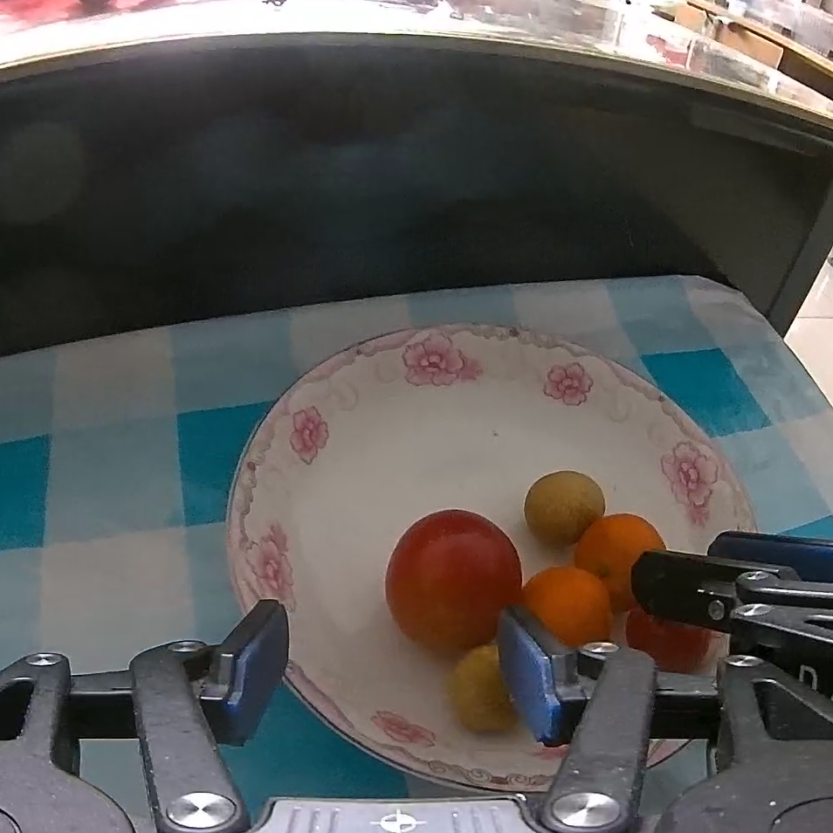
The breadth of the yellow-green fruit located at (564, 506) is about 2.8 cm.
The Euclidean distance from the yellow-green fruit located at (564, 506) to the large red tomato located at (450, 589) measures 5.9 cm.
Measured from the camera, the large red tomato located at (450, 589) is 17.9 cm away.
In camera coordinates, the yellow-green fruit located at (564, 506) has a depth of 21.5 cm.
